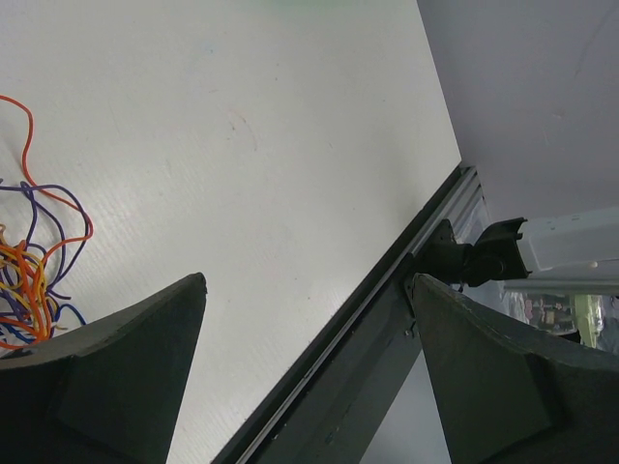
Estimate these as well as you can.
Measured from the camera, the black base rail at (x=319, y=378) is 41.0 centimetres away.
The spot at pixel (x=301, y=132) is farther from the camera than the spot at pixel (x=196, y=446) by 11.5 centimetres.
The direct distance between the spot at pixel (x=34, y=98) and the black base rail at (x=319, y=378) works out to 34.9 centimetres.
